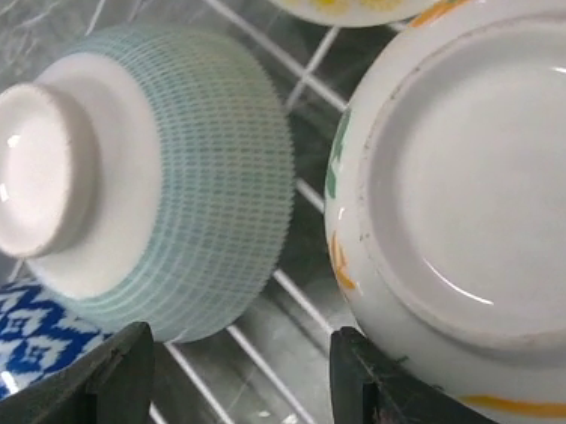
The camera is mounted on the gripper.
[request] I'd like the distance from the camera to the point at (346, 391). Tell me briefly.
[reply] The estimated depth of the point at (346, 391) from the camera is 11.5 cm.
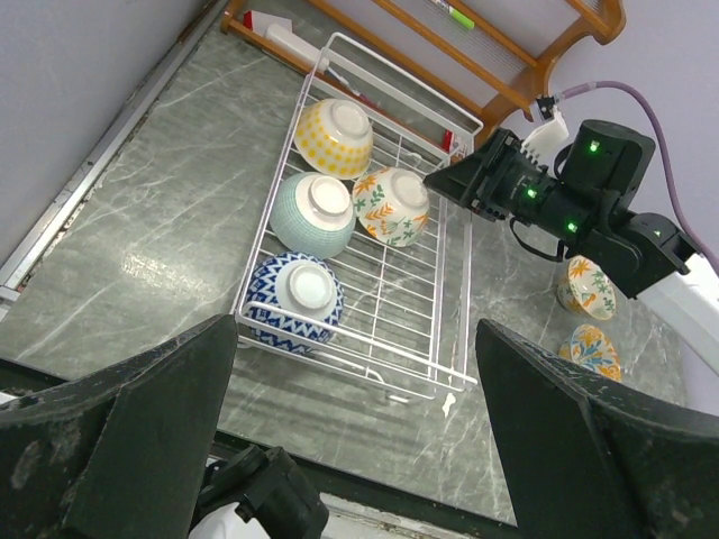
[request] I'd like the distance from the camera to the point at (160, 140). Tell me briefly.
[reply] The estimated depth of the point at (160, 140) from the camera is 54.1 cm.
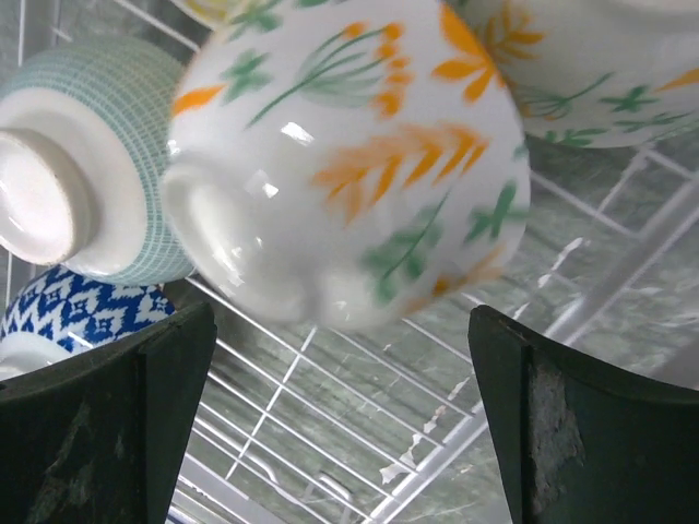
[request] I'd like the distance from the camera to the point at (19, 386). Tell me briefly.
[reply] The estimated depth of the point at (19, 386) from the camera is 7.5 cm.
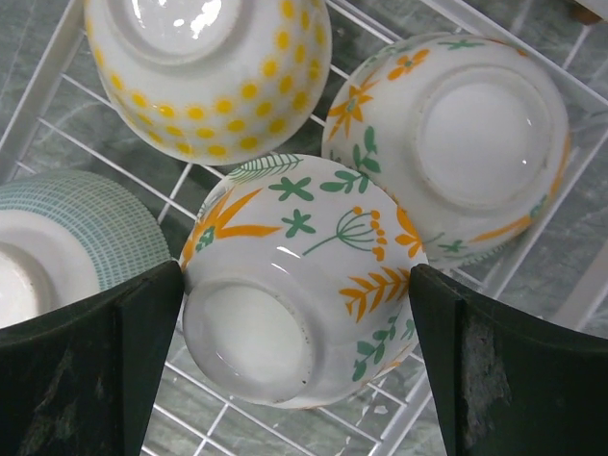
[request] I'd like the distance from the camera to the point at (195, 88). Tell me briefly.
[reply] The estimated depth of the point at (195, 88) from the camera is 15.2 cm.
